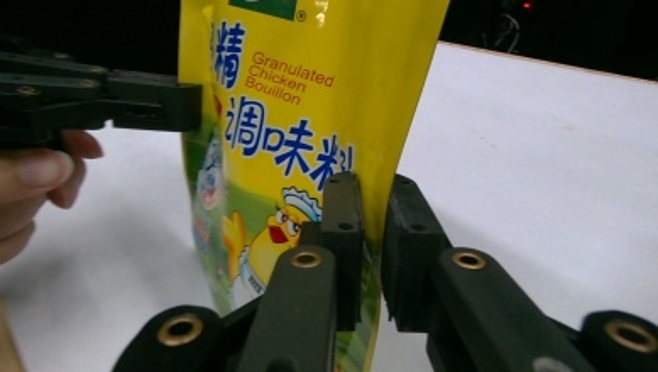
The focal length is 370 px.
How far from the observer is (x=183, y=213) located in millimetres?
265

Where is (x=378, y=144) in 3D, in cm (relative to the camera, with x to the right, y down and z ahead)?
(1.3, -1.1, 9.4)

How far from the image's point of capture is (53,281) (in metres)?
0.228

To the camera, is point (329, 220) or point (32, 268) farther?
point (32, 268)

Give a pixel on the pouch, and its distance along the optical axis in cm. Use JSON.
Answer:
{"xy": [315, 95], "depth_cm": 11.7}

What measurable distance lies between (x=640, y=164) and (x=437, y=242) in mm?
270

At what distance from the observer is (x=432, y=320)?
2.96 inches

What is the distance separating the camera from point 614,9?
126.8 cm

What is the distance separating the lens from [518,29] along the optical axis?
64.22 inches

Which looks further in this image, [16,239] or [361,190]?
[16,239]

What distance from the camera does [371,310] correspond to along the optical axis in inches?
3.71

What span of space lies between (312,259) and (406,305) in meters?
0.024

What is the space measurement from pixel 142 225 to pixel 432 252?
9.43 inches

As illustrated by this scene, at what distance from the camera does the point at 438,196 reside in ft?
0.826

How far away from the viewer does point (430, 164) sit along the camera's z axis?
28.0 cm

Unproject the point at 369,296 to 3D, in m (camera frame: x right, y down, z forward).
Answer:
(0.010, 0.028, 0.094)

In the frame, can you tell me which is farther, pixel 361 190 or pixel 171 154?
pixel 171 154

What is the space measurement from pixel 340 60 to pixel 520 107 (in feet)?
0.941
